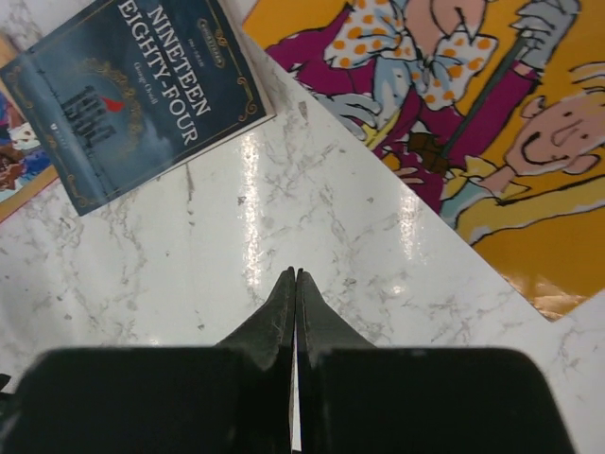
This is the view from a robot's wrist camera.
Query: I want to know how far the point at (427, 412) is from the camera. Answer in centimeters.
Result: ~3.1 centimeters
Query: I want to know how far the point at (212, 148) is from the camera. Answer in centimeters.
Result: ~33.5 centimeters
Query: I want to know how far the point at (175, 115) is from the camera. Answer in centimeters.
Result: ~30.7 centimeters
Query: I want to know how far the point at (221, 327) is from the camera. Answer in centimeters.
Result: ~39.7 centimeters
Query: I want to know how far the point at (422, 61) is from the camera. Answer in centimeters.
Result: ~24.3 centimeters
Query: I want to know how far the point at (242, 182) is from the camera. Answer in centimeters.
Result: ~34.0 centimeters
